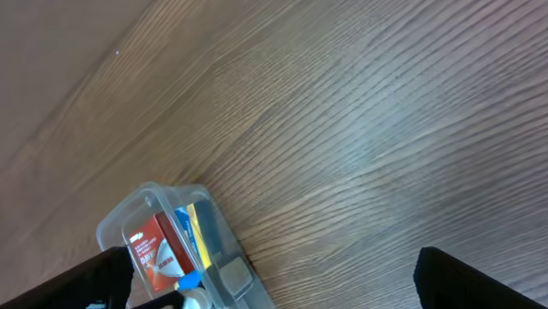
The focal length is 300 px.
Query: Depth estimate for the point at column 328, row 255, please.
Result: Close to 14.2 inches.
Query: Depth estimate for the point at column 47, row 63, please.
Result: Close to 22.9 inches.
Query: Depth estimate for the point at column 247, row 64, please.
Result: Close to 15.6 inches.
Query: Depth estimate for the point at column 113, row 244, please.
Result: Close to 16.1 inches.
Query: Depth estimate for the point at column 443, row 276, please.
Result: Close to 3.1 inches.
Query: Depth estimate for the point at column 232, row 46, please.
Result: Close to 16.0 inches.
